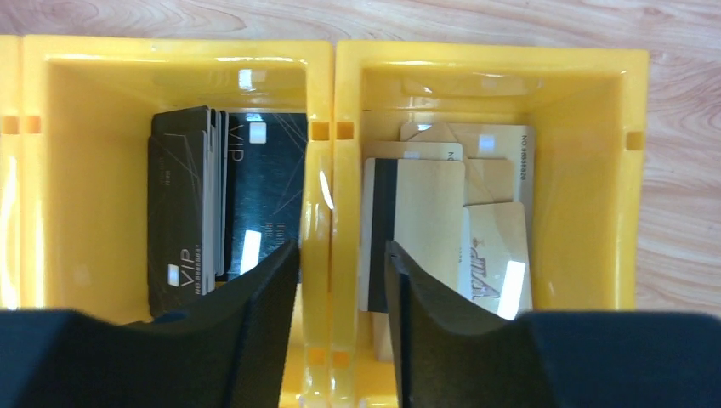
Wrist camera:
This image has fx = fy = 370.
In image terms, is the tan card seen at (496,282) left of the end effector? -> no
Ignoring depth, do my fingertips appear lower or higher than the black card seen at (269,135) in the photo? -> lower
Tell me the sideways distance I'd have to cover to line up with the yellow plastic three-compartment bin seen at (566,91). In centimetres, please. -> right by 10.0 cm
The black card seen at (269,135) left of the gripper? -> yes
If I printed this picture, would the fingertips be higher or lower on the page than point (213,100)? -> lower
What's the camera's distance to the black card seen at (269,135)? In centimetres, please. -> about 19.1 cm
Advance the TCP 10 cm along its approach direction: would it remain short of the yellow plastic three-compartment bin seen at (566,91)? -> no
